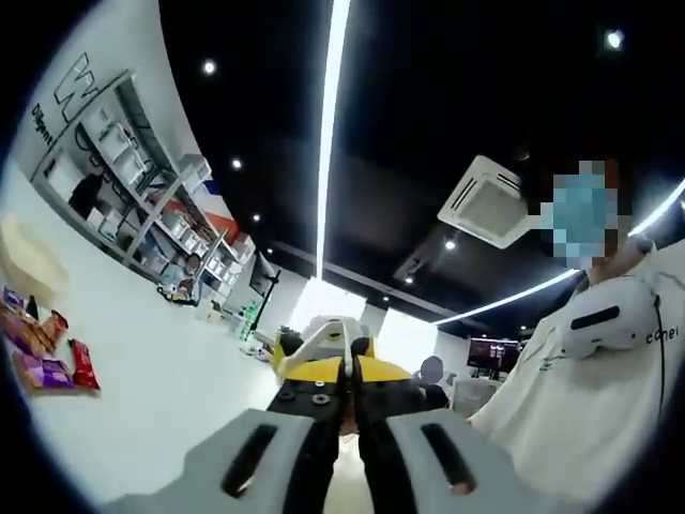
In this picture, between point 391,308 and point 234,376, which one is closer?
point 234,376

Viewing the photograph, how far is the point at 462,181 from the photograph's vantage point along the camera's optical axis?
1.78 meters

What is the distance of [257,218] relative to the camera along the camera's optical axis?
14.923 ft

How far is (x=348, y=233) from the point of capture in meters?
3.89

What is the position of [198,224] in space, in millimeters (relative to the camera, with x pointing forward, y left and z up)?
(3157, 2484, 561)

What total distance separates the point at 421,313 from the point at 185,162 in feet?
18.94

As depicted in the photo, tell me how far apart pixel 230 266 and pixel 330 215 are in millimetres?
2559

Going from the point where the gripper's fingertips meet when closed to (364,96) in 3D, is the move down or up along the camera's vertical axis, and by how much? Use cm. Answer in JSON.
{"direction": "up", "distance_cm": 151.1}

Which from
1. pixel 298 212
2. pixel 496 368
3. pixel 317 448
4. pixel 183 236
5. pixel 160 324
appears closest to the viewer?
pixel 317 448

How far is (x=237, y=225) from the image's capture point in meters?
4.64

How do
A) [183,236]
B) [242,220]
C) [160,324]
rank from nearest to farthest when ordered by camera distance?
[160,324]
[183,236]
[242,220]

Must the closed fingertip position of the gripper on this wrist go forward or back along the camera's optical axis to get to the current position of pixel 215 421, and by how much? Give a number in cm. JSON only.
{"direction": "forward", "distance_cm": 9.5}

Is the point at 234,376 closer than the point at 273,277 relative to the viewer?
Yes

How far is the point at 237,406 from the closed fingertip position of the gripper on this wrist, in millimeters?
356

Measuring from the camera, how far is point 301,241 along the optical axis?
4741 millimetres

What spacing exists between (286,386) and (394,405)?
0.140ft

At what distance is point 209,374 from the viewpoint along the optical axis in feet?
1.29

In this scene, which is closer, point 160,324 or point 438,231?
point 160,324

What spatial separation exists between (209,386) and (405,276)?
4335mm

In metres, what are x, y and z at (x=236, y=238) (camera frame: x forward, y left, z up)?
(4.700, 2.534, 0.449)

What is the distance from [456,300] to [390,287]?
1.55m

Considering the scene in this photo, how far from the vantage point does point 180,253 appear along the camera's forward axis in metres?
2.75

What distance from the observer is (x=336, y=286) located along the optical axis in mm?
5776

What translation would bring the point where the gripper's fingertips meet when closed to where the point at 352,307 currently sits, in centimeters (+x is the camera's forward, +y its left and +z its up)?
(548.7, -14.1, -120.8)

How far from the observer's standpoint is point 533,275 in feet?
9.02

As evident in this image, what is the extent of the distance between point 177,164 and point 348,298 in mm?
4787

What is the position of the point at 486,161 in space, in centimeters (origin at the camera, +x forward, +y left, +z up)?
(149.9, -116.4, 80.8)
